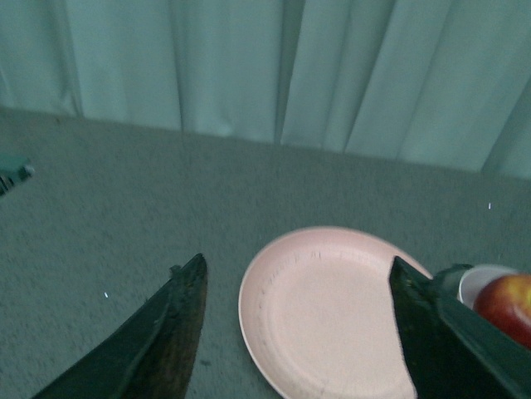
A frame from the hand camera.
Could a small leftward step, from the camera's view, help line the gripper up with the apple at (502, 302)?
(1) no
(2) yes
(1) no
Which direction, left or right, do you sweep the apple at (502, 302) to get it closer to the gripper, as the camera sees it?
(1) right
(2) left
(2) left
